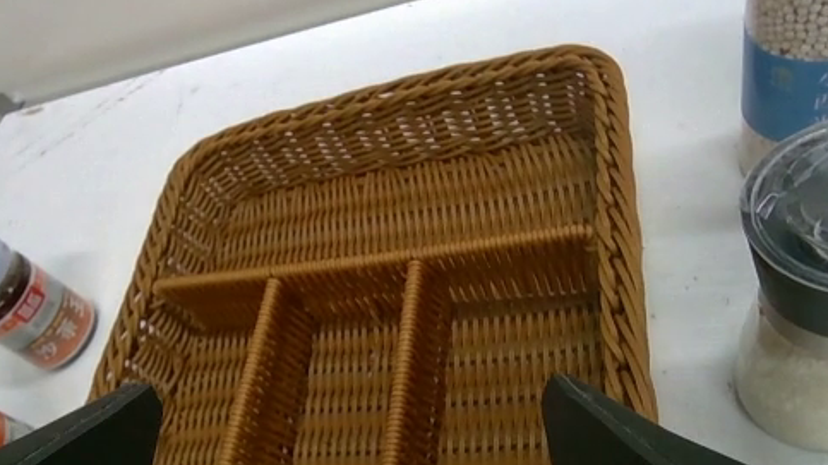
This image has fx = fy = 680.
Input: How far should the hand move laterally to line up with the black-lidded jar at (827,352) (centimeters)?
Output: Right by 15.4cm.
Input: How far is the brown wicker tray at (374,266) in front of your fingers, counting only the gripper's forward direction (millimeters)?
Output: 158mm.
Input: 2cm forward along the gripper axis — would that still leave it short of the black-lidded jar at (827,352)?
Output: Yep.
